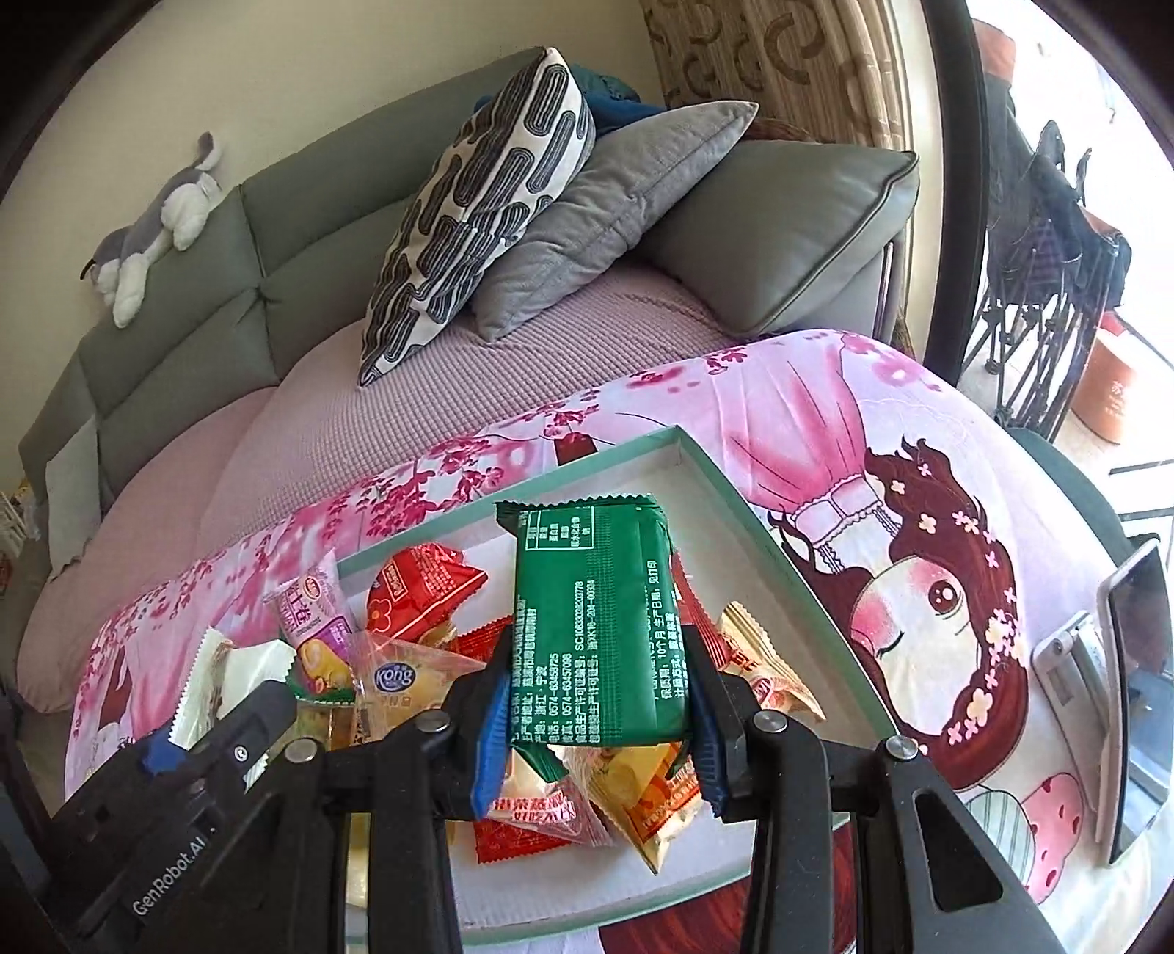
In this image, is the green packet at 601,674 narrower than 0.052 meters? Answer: yep
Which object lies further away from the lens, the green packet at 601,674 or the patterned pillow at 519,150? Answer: the patterned pillow
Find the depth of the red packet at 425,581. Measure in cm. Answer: about 21.5 centimeters
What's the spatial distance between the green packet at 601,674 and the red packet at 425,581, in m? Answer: about 0.147 meters
